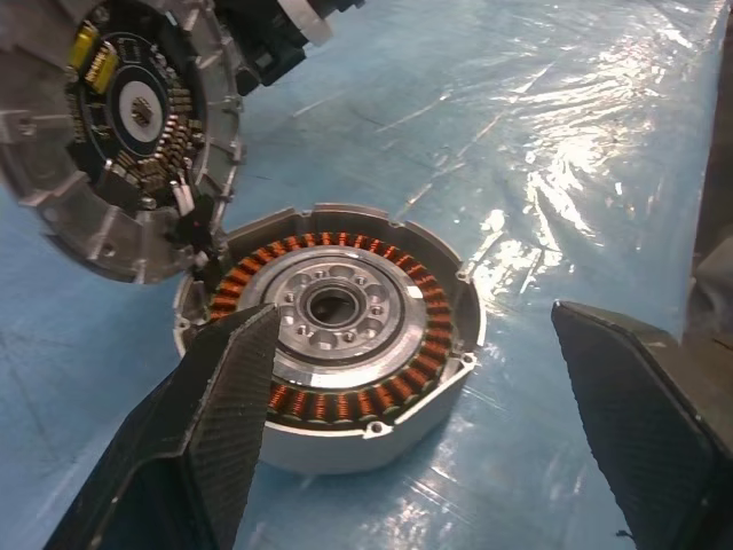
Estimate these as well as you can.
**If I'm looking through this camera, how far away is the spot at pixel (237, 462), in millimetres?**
75 mm

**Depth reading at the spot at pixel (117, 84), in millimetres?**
116 mm

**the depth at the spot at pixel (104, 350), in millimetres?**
159 mm

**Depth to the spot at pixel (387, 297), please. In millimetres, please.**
148 mm

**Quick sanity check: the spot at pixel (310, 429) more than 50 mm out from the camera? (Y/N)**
Y

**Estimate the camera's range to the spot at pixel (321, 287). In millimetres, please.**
149 mm

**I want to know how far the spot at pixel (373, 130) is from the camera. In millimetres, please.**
282 mm

